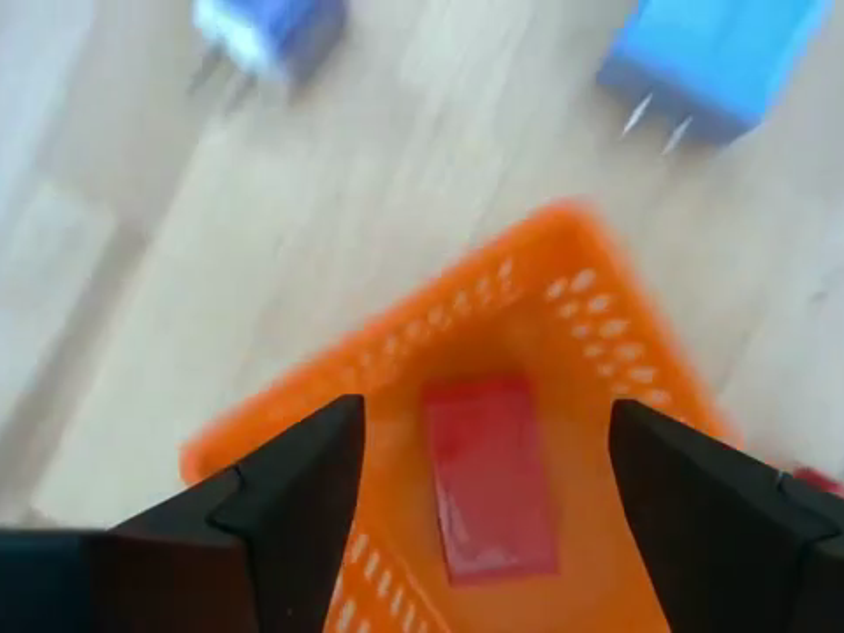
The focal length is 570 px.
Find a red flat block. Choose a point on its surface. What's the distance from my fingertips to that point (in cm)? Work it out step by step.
Where the fingertips would meet: pixel (485, 421), depth ≈ 11.0 cm
Red flat block: pixel (484, 475), depth ≈ 16.6 cm
Ahead = object depth - fingertip depth = 16.6 - 11.0 = 5.6 cm
Right of the fingertips ≈ 0.5 cm
Down from the fingertips ≈ 2.6 cm
Straight-line distance = √(ahead² + right² + down²) = √(5.6² + 0.5² + 2.6²) = 6.2 cm
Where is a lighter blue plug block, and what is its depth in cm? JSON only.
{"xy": [714, 57], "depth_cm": 15.1}
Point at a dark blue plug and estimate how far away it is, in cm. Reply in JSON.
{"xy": [273, 29], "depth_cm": 15.5}
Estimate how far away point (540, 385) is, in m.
0.18
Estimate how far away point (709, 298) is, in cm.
18.1
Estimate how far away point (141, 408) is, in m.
0.19
